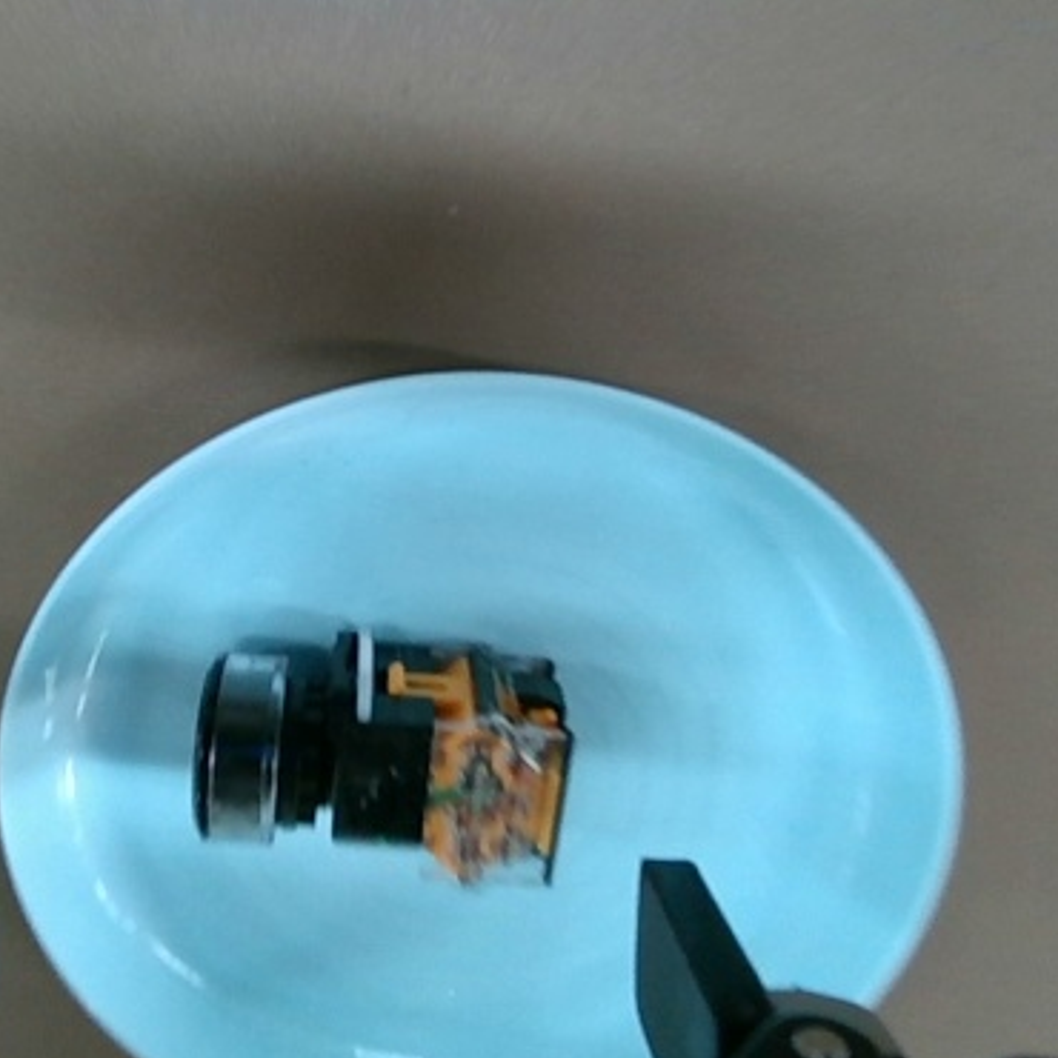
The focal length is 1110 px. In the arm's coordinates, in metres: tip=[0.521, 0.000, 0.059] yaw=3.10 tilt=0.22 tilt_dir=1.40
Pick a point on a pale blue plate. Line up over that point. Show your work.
Pale blue plate: at (361, 1007)
Spot straight below the gripper: (338, 758)
Gap right in the picture ~ 0.001 m
Gap up in the picture ~ -0.084 m
Picture right, in the arm's axes = (cos(yaw), sin(yaw)) = (cos(3.10), sin(3.10)) = (-0.999, 0.042)
Picture up, in the arm's axes = (-sin(yaw), cos(yaw)) = (-0.042, -0.999)
Move = gap right * picture right + gap up * picture up = 0.001 * (-0.999, 0.042) + (-0.084) * (-0.042, -0.999) = (0.003, 0.084) m
New position = tip + move = (0.521, 0.000) + (0.003, 0.084) = (0.524, 0.084) m
Length of the move = sqrt(0.003**2 + 0.084**2) = 0.084 m
Lined up before the move (within 0.02 m)? 0.084 >= 0.02, so no
